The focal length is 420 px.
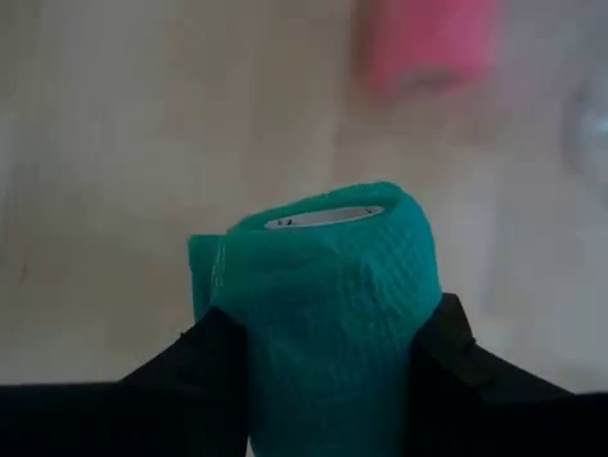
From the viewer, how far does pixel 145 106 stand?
0.530ft

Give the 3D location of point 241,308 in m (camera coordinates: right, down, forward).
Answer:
(-0.012, 0.016, 0.080)

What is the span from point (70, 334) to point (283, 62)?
0.147 metres

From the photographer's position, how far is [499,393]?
0.058m

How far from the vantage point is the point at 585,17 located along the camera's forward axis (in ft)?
1.057

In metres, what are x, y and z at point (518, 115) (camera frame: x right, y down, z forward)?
(0.140, -0.074, 0.286)

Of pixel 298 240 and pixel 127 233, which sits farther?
pixel 127 233

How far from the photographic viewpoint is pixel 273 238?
0.278 ft

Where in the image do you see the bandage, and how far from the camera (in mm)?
(325,294), 77 mm

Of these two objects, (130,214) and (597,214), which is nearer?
(130,214)

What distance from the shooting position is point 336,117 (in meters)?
0.209

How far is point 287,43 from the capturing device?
0.194 meters

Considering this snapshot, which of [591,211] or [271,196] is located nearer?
[271,196]

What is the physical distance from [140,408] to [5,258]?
13.9cm

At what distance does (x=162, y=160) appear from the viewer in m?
0.166

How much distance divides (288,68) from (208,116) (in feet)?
0.153

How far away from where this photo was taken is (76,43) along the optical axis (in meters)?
0.148

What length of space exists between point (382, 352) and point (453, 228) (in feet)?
0.639
